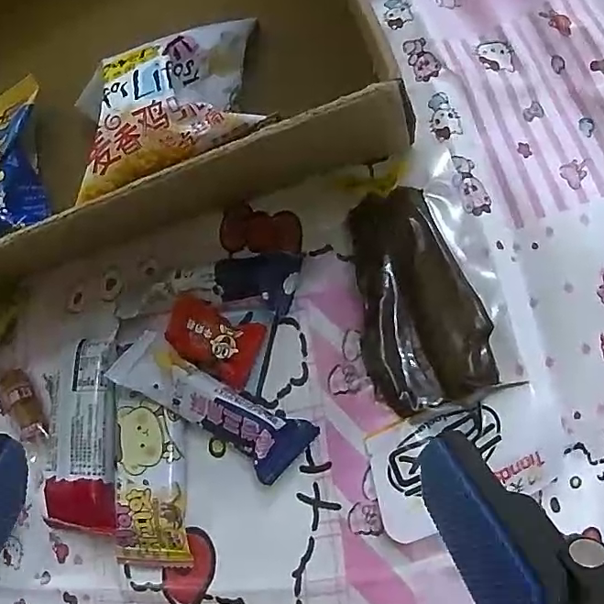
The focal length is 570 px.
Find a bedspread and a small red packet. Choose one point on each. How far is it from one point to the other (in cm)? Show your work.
Bedspread: pixel (589, 81), depth ~ 19.5 cm
Small red packet: pixel (197, 333), depth ~ 24.4 cm
Offset across the image ~ 20.1 cm
Depth offset = 24.4 - 19.5 = 4.9 cm
Distance = sqrt(offset across the image**2 + depth offset**2) = sqrt(20.1**2 + 4.9**2) = 20.7 cm
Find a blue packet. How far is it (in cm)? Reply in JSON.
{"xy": [4, 196], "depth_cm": 26.7}
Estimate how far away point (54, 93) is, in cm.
30.2
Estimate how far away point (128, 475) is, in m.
0.233
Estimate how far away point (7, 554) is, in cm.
25.5
